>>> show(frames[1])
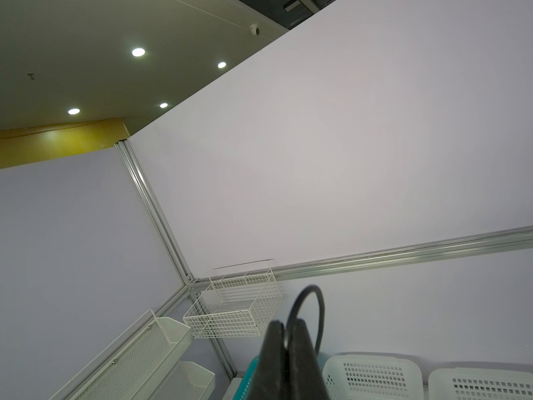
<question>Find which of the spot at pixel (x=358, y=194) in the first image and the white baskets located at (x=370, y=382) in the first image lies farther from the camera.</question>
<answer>the white baskets located at (x=370, y=382) in the first image</answer>
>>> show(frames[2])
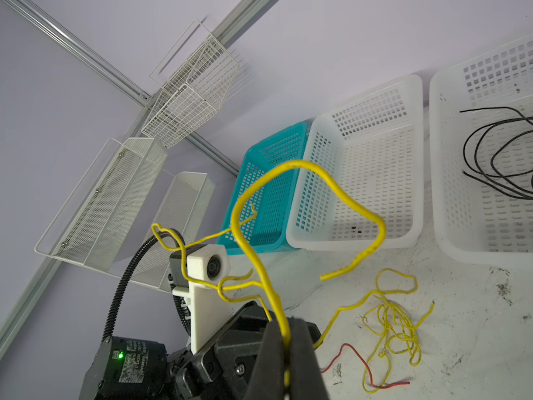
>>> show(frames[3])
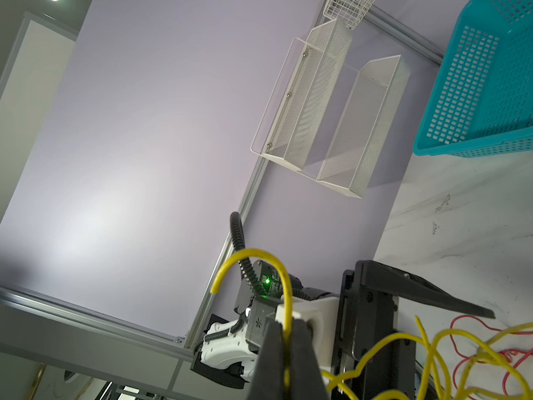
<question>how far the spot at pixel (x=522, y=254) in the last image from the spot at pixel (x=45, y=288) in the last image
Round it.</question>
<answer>101 cm</answer>
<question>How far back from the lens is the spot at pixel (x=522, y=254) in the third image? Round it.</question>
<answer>34 cm</answer>
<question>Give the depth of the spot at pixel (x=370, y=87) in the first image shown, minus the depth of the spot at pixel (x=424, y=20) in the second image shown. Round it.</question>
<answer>9 cm</answer>
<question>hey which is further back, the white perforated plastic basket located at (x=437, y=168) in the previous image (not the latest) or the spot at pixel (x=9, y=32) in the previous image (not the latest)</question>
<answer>the spot at pixel (x=9, y=32) in the previous image (not the latest)</answer>
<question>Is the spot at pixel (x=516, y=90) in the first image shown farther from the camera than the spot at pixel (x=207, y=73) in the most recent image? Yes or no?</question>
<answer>no</answer>
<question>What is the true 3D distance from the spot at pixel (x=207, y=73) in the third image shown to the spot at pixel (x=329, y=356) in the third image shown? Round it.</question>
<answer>67 cm</answer>
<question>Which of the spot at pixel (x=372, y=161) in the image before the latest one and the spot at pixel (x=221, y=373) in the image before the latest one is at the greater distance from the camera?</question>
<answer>the spot at pixel (x=372, y=161) in the image before the latest one</answer>
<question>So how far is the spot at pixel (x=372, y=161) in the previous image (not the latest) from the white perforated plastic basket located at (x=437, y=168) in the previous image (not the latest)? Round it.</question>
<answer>22 cm</answer>
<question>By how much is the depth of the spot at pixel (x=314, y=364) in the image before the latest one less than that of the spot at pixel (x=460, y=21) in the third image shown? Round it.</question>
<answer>43 cm</answer>
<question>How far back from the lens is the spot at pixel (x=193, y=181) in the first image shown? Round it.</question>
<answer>82 cm</answer>
